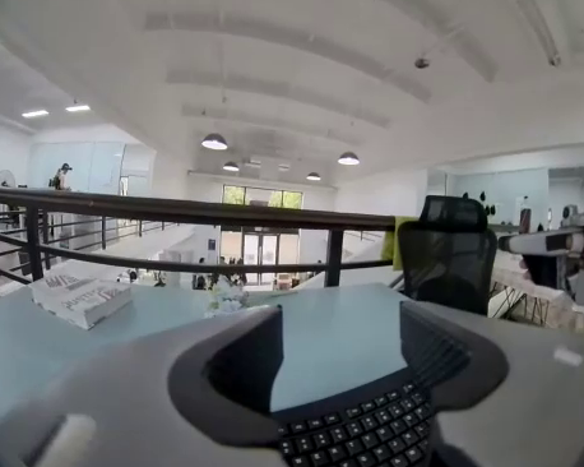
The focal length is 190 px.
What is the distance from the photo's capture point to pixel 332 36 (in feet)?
6.631

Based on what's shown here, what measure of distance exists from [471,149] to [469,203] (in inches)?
121.99

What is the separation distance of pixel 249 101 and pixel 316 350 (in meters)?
4.930

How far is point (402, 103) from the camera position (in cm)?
318.4

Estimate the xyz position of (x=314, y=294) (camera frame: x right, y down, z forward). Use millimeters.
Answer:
(67, 197, 610)

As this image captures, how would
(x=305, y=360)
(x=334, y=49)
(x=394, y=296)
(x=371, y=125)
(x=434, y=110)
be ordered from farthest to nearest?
1. (x=371, y=125)
2. (x=434, y=110)
3. (x=334, y=49)
4. (x=394, y=296)
5. (x=305, y=360)

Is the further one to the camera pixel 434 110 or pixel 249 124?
pixel 249 124

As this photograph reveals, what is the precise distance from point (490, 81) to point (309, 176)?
18.665 ft

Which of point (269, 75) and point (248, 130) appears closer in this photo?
point (269, 75)

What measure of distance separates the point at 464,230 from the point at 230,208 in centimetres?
103.0

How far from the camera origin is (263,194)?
22.268 ft

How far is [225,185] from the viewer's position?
6.535 m

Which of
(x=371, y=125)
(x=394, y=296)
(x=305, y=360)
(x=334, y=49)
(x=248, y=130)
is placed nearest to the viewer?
(x=305, y=360)

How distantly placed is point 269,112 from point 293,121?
691mm

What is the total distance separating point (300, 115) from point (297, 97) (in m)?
0.716

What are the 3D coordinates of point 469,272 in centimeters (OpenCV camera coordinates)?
(81.9, 21.2, 65.9)

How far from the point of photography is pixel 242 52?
101.11 inches

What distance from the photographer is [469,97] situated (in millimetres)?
2027

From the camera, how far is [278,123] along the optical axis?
15.163 ft

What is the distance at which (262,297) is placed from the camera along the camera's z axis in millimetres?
558

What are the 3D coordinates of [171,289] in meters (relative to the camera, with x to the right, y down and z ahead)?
(-0.371, 0.171, 0.563)

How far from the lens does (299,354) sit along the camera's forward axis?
0.343m
